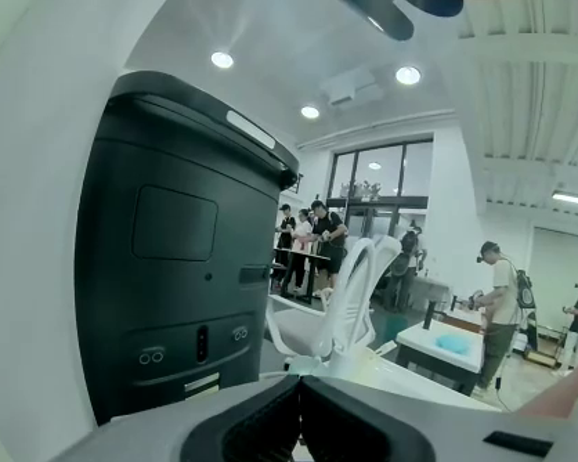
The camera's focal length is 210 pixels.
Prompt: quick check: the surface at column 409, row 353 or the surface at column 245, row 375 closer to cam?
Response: The surface at column 245, row 375.

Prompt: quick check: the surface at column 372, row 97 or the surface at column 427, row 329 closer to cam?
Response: The surface at column 427, row 329.

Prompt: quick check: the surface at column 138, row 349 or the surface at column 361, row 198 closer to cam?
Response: The surface at column 138, row 349.

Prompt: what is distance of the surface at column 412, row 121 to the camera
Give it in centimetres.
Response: 497.2 centimetres.

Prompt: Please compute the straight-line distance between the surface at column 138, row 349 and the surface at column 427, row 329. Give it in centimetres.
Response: 137.2 centimetres.

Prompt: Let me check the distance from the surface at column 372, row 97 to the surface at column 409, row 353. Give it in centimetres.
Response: 609.6 centimetres.

